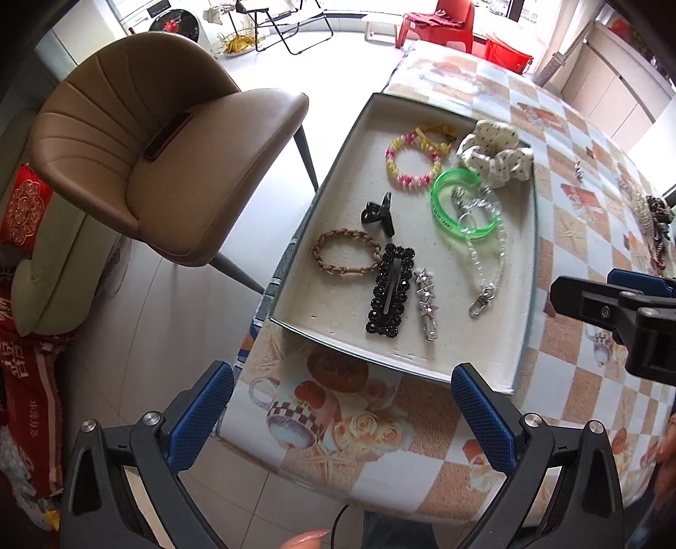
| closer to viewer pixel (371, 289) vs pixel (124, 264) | pixel (371, 289) |
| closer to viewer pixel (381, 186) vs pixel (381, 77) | pixel (381, 186) |
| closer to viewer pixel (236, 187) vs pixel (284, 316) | pixel (284, 316) |
